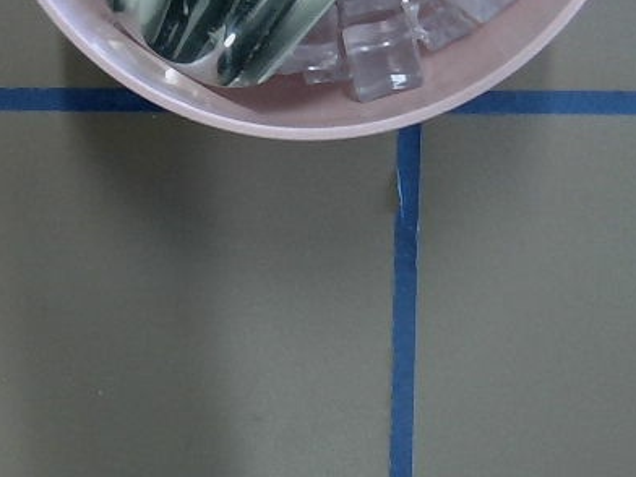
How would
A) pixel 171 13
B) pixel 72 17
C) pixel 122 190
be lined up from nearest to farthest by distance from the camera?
pixel 72 17 < pixel 171 13 < pixel 122 190

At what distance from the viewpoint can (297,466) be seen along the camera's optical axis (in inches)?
13.22

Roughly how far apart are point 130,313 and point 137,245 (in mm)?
30

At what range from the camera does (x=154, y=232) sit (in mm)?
323

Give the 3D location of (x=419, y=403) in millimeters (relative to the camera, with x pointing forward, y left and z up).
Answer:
(335, -44, -72)

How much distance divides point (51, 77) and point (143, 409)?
15.2 cm

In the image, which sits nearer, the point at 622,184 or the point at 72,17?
the point at 72,17

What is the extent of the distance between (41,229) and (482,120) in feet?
0.644

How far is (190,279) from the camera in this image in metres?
0.326

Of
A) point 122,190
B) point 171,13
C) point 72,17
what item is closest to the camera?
point 72,17

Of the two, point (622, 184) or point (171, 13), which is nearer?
point (171, 13)

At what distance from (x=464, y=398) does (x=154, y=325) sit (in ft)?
0.456

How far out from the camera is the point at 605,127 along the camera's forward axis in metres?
0.326

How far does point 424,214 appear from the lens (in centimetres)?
32.6

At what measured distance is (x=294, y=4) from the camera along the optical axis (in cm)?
24.3

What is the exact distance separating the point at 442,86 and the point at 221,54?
0.246 ft

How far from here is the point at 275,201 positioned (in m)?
0.324

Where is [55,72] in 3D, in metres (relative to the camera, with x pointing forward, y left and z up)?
(0.315, 0.113, 0.072)

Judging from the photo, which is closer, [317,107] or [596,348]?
[317,107]

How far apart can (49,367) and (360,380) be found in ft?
0.453

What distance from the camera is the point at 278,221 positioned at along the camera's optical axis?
324 millimetres

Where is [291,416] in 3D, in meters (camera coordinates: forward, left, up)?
(0.333, 0.012, -0.078)

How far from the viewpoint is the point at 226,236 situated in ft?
1.064
